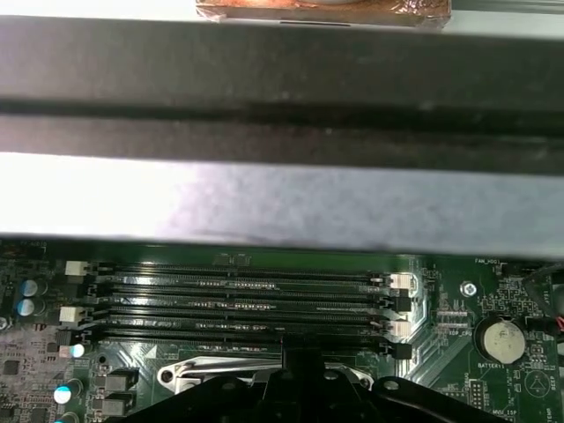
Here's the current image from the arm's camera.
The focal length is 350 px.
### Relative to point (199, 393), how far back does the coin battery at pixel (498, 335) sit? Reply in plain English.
From the viewpoint, the coin battery at pixel (498, 335) is farther than point (199, 393) by approximately 7.1 centimeters.

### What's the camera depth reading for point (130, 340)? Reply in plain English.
The distance between the camera and point (130, 340) comes out to 16.8 centimeters.

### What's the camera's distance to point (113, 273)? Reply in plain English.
The distance between the camera and point (113, 273) comes out to 17.0 centimeters.

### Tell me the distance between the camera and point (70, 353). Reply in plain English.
The camera sees point (70, 353) at a depth of 16.5 centimeters.

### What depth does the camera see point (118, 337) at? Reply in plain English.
Point (118, 337) appears at a camera distance of 16.7 centimeters.

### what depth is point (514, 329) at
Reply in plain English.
In camera coordinates, point (514, 329) has a depth of 16.6 centimeters.

